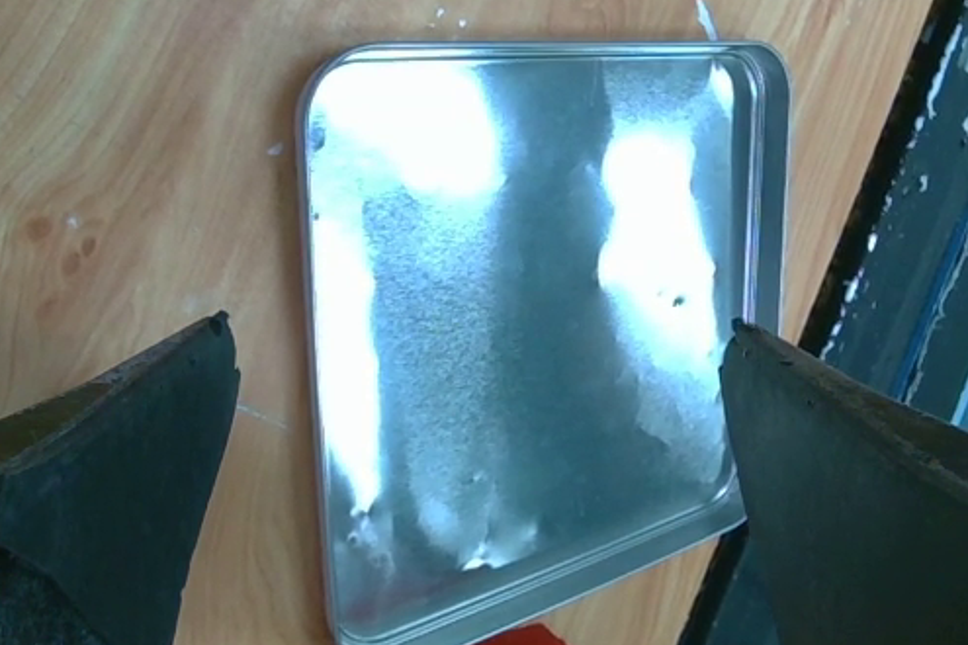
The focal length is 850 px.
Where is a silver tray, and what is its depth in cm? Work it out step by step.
Position in the image: (542, 188)
Endpoints: (543, 45), (552, 606)
Apparent span = √((552 − 543)² + (606 − 45)²) = 561 px
Actual span ≈ 18.8 cm
Depth = focal length × actual span ÷ apparent span = 850 × 18.8 ÷ 561 = 28.5 cm
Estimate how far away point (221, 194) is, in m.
0.213
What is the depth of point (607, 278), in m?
0.287
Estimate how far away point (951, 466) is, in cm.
8.5
